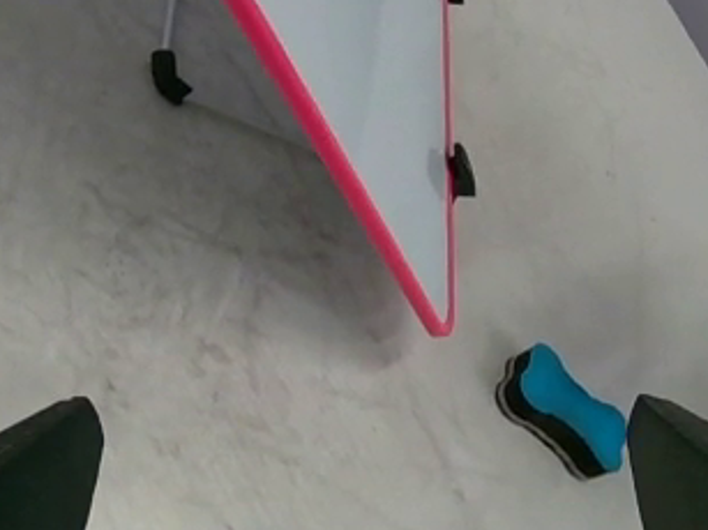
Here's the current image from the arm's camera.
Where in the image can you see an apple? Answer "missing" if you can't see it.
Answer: missing
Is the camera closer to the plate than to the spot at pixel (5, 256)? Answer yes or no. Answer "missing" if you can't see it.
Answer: missing
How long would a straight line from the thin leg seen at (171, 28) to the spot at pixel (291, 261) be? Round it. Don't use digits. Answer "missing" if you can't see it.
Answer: Thirteen centimetres.
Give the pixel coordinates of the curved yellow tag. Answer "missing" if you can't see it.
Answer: missing
